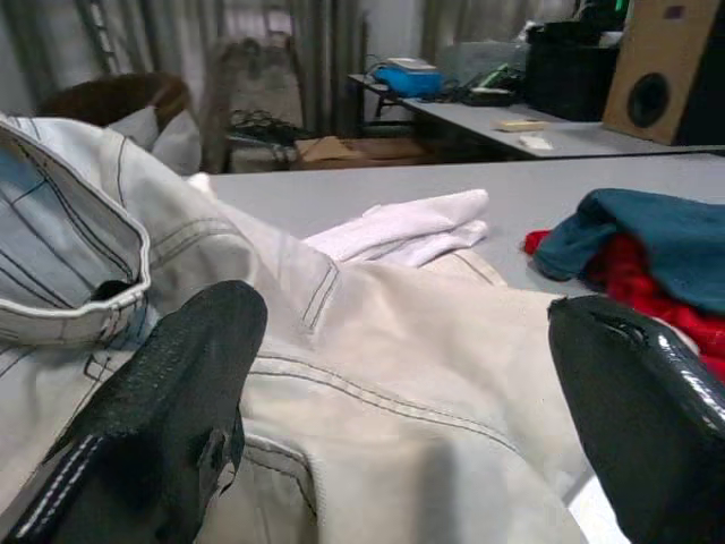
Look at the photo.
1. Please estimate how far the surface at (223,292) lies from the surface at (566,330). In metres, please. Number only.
0.068
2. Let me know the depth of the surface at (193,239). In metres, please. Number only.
0.184
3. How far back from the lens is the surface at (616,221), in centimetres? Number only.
40.5
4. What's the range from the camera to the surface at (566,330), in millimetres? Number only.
94
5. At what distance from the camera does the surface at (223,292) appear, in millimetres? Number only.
88
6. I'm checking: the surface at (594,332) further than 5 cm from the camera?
yes
